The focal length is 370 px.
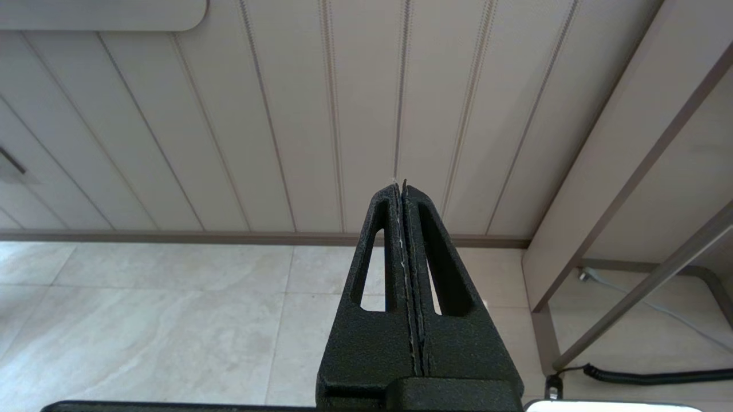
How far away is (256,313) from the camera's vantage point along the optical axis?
2.678 ft

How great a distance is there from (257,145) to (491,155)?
0.451m

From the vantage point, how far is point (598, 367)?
0.752 meters

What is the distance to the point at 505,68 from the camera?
58.7 cm

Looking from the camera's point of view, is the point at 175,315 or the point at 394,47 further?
the point at 175,315

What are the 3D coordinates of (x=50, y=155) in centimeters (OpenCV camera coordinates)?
(-62.1, -10.9, 72.4)

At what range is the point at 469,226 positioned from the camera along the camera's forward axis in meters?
0.885

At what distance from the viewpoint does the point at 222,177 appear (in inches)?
30.47

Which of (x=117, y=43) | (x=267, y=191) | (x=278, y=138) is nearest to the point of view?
(x=117, y=43)

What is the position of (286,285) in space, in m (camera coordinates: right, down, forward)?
(-0.187, 0.173, 0.861)

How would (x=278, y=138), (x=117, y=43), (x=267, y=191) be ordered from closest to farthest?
(x=117, y=43)
(x=278, y=138)
(x=267, y=191)

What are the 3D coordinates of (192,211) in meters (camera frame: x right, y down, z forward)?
(-0.404, 0.001, 0.854)

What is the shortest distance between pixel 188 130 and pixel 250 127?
11.6cm

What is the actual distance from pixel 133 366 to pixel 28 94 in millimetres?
534

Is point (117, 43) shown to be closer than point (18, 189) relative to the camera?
Yes

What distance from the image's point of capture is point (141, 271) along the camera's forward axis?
876 millimetres

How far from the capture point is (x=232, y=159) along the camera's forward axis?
2.415 ft

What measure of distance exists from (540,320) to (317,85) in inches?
26.43

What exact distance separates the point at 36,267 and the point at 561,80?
120.7 centimetres

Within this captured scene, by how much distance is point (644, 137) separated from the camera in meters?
0.497

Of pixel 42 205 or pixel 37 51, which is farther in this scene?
pixel 42 205

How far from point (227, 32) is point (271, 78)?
0.296ft

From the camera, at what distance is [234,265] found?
2.918 ft
